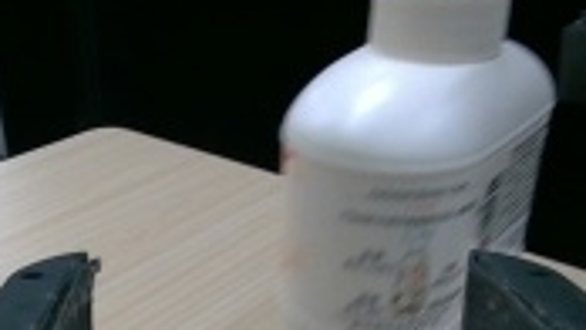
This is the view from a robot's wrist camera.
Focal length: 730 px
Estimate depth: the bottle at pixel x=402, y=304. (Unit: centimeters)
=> about 19.3 cm
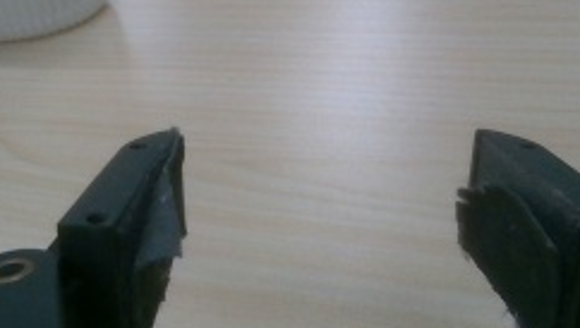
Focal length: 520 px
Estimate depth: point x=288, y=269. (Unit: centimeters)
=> about 17.9 cm
